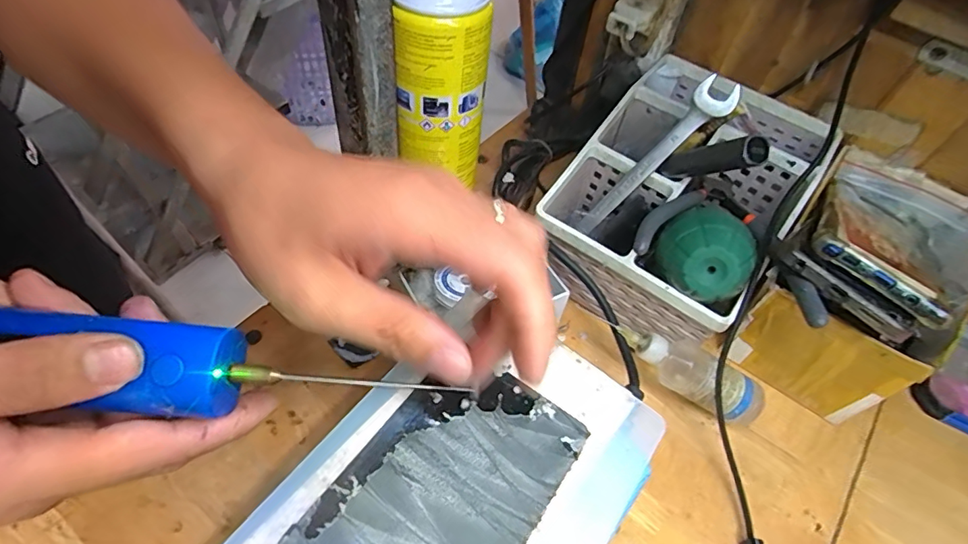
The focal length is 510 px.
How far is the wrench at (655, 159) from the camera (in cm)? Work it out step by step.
Opposite edges: (585, 234), (735, 84)
Actual size parallel to the image plane ≈ 15.3 cm
Size in the image = √((735 - 585)² + (234 - 84)²) = 212 px
Depth = focal length × actual size / size in the image = 510 × 15.3 / 212 = 36.8 cm
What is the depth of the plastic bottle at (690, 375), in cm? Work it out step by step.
Opposite edges: (617, 328), (760, 411)
Actual size parallel to the image plane ≈ 11.3 cm
Size in the image = √((760 - 617)² + (411 - 328)²) = 165 px
Depth = focal length × actual size / size in the image = 510 × 11.3 / 165 = 34.9 cm
